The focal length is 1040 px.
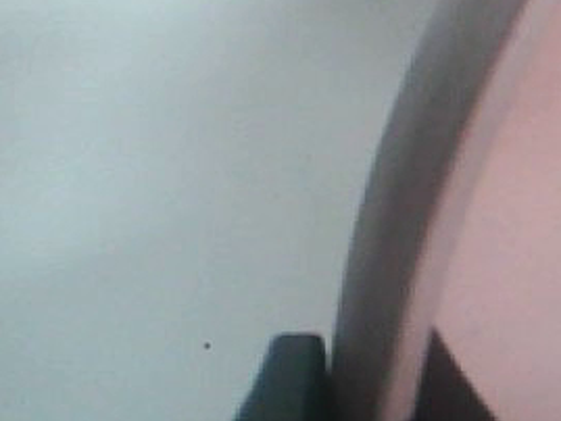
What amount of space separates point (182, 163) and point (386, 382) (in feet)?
0.38

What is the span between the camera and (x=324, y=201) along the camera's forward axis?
21.9 centimetres

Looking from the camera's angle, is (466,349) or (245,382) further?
(245,382)

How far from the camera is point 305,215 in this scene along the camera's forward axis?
218 millimetres

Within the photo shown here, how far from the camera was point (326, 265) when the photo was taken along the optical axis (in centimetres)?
22.5

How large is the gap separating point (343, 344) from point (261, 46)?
0.362 feet

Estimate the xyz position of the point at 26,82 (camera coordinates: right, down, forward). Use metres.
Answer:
(-0.045, -0.023, 0.187)

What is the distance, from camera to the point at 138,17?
19.2 centimetres

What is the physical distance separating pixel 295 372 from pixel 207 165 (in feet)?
0.35

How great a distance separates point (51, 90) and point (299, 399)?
0.11 m

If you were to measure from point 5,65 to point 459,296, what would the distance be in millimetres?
104

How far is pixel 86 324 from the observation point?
0.21 m

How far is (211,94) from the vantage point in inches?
7.97

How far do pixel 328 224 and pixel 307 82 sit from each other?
0.103 ft

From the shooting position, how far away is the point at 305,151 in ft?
0.70

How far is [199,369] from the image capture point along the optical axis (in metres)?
0.22

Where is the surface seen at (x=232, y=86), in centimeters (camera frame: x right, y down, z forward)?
(-0.9, -2.4, 20.4)

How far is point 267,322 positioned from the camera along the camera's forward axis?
0.735 feet

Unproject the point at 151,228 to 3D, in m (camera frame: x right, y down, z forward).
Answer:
(-0.025, 0.003, 0.206)

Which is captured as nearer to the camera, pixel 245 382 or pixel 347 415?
pixel 347 415
